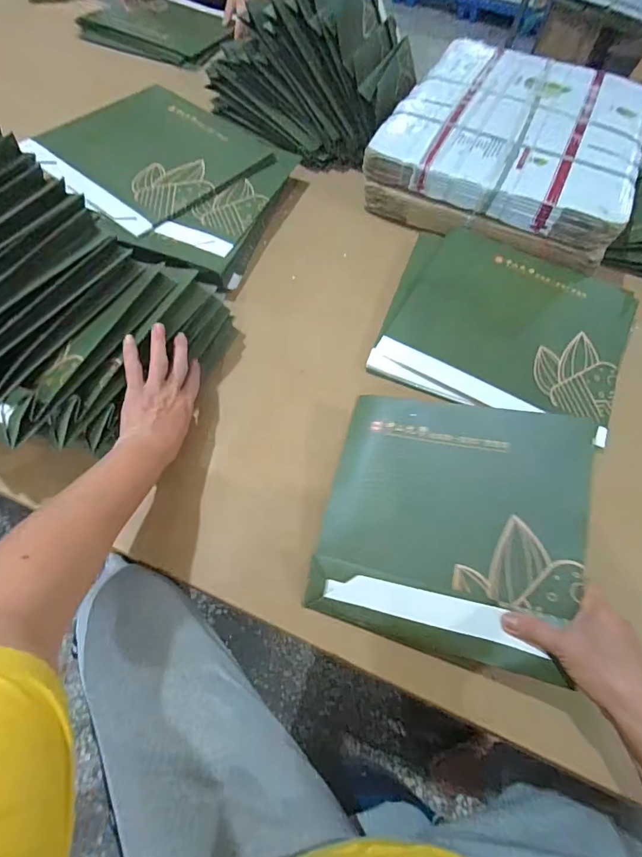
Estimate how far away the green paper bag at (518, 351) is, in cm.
67.2
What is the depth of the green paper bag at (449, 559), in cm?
46.9
